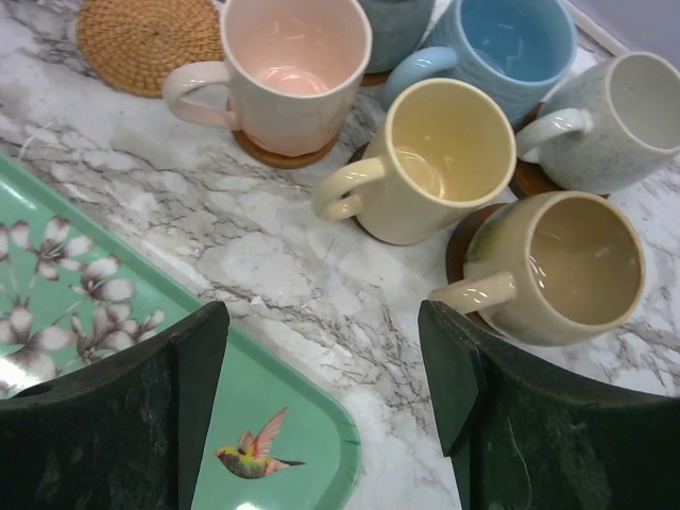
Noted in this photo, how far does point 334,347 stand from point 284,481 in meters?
0.094

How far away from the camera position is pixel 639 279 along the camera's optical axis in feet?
0.838

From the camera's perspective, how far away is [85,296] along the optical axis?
27.4 cm

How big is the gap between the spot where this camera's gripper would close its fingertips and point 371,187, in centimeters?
13.3

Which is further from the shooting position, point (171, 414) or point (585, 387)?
point (171, 414)

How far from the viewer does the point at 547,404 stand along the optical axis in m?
0.060

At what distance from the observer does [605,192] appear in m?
0.330

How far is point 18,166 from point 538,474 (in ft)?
1.077

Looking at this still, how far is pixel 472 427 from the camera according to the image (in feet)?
0.306

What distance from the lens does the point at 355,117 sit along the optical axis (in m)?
0.345

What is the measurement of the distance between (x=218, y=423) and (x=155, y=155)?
19.5cm

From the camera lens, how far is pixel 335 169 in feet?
1.091

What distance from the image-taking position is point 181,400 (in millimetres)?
103

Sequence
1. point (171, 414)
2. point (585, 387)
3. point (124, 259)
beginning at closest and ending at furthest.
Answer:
point (585, 387) < point (171, 414) < point (124, 259)

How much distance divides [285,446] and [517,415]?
24.4 cm

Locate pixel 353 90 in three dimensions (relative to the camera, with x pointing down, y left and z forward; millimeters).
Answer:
(-102, -7, 257)

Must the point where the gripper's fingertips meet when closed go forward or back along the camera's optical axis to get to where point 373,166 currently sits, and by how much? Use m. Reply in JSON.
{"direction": "forward", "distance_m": 0.090}

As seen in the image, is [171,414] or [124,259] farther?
[124,259]

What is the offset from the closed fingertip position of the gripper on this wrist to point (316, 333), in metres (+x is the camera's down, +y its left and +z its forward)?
(0.037, 0.012, 0.155)

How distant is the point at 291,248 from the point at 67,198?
0.523 feet

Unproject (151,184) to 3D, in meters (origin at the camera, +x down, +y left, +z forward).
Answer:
(-0.053, 0.138, 0.301)

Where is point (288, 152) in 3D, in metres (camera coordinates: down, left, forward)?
(-0.076, 0.039, 0.303)

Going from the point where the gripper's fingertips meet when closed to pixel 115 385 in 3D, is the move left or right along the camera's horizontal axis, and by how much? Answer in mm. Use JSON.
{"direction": "left", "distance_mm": 35}

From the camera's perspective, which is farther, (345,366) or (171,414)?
(345,366)

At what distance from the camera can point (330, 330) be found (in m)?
0.307

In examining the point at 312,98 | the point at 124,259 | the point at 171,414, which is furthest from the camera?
the point at 124,259
